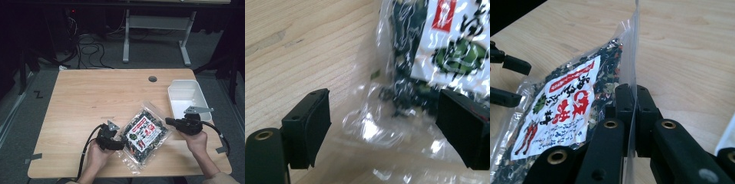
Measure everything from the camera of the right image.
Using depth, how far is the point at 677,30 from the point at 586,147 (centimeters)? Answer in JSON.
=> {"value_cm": 27.7}
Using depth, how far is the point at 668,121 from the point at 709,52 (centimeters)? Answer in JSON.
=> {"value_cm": 20.9}
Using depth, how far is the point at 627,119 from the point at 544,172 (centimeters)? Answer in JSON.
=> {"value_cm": 4.2}
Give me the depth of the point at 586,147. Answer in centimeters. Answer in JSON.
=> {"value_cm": 6.7}
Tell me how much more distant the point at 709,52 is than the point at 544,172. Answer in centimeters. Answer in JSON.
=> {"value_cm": 18.4}
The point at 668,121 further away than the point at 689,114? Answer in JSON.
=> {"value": false}
